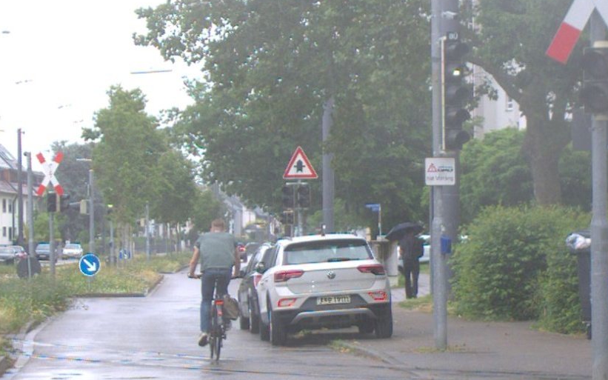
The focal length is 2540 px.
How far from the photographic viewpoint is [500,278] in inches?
1677

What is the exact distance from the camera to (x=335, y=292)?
36.3m

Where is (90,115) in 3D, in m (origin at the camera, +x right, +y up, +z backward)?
(-6.08, 2.10, -72.22)

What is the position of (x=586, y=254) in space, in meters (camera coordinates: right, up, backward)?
(3.93, -0.89, -35.39)

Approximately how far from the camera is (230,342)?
101ft

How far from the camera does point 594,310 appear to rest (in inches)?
1380

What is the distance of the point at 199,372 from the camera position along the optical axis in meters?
28.0

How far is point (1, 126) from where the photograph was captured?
237 ft

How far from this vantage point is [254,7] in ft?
197

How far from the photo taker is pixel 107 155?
72367mm

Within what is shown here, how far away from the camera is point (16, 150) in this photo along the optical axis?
2842 inches
